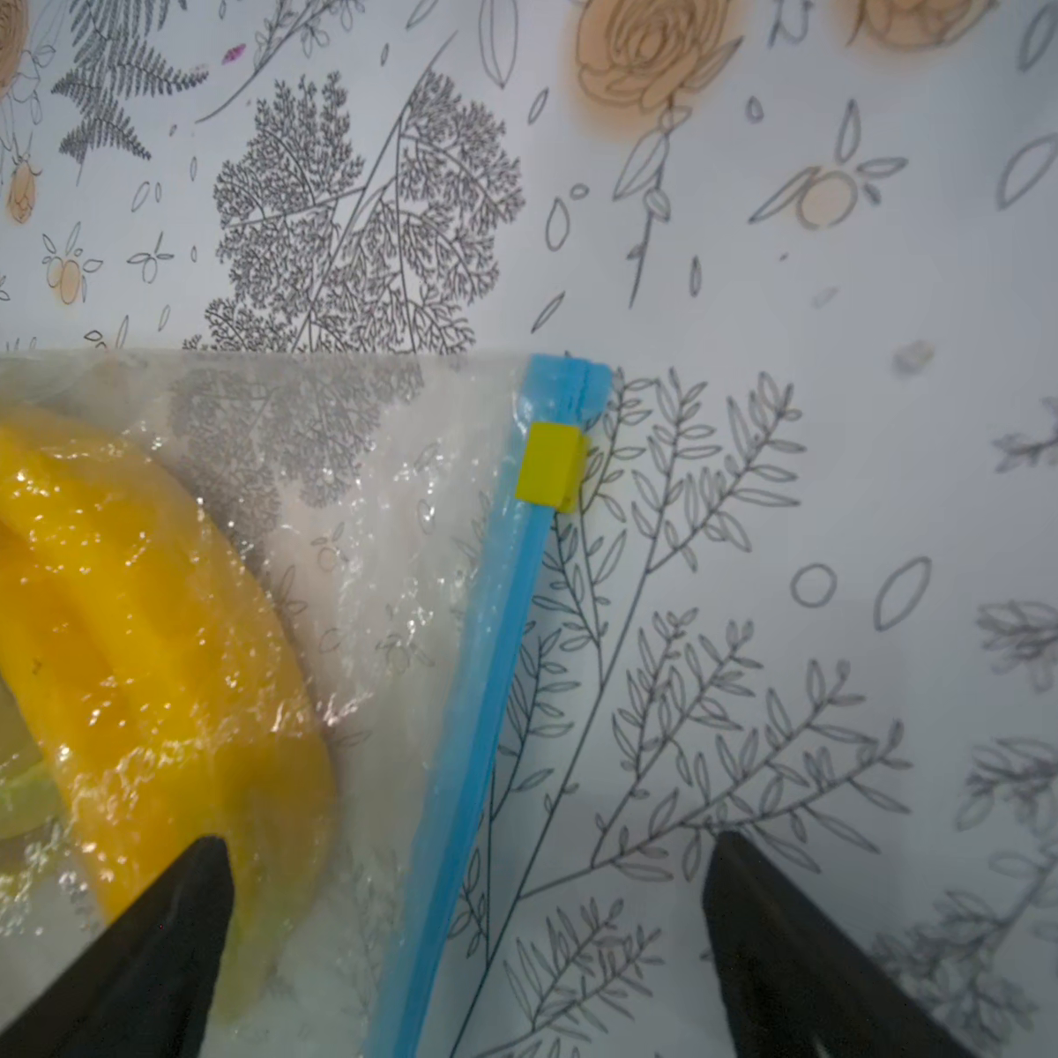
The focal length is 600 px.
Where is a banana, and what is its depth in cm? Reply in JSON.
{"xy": [115, 595], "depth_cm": 12.0}
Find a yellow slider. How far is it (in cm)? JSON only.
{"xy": [552, 467], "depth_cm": 10.5}
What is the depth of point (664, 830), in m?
0.105
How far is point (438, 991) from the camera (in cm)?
12.8
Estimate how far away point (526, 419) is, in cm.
11.1
